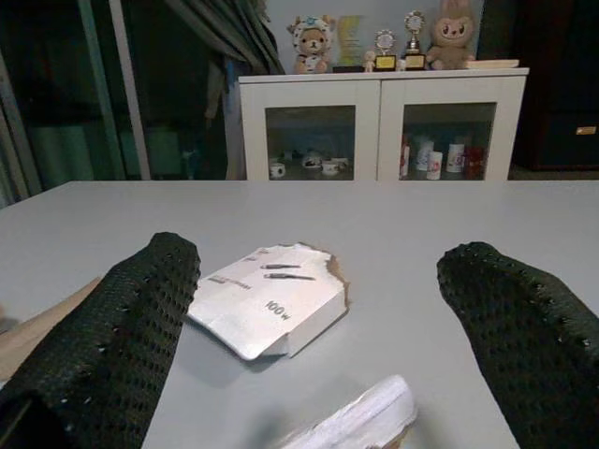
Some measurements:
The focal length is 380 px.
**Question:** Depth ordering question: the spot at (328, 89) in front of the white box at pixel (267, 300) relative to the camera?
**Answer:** No.

